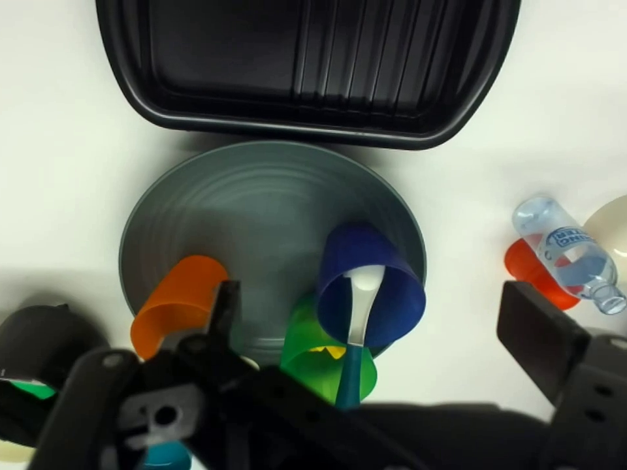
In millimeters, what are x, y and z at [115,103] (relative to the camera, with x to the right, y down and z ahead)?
(-144, -96, 339)

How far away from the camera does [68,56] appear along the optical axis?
32.1 centimetres

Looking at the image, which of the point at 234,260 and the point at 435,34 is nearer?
the point at 435,34

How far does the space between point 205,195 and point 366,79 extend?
0.490 feet

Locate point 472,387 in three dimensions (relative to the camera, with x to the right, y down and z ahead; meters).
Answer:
(0.169, 0.163, 0.528)

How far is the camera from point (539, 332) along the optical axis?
0.139 meters

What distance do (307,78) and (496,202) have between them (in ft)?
0.611

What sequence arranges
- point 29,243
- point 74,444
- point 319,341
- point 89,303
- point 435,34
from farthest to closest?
point 89,303 > point 29,243 > point 319,341 > point 435,34 > point 74,444

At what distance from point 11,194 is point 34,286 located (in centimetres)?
9.8

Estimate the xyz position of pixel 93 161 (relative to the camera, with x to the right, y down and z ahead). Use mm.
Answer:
(-172, -57, 361)

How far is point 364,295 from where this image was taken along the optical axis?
363 mm

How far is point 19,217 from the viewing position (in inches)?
15.11

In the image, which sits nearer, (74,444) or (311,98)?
(74,444)

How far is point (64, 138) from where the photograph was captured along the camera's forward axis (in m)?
0.350

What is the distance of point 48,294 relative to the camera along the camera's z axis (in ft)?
1.412

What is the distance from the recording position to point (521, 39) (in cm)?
33.5

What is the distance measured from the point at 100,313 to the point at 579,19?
452 millimetres

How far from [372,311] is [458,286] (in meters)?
0.110

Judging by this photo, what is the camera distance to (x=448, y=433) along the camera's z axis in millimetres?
91

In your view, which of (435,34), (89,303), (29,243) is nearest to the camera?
(435,34)

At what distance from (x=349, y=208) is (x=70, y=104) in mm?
225

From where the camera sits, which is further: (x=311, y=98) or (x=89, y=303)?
(x=89, y=303)

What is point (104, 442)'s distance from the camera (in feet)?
0.272
